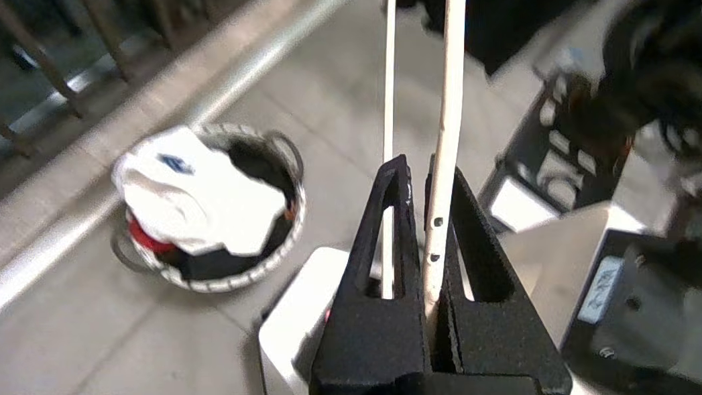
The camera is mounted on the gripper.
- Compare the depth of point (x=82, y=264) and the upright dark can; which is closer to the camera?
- not in view
- Which sits closer to the camera, the red cloth or point (x=587, y=371), in this frame?
- point (x=587, y=371)
- I need to know: is the white garment over 200 cm from the camera? Return a boolean.
- false
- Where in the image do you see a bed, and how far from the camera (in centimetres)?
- no bed in this image
- Where in the image do you see a laundry basket, and how far from the camera (in centimetres)?
- (x=230, y=283), 92.4 cm
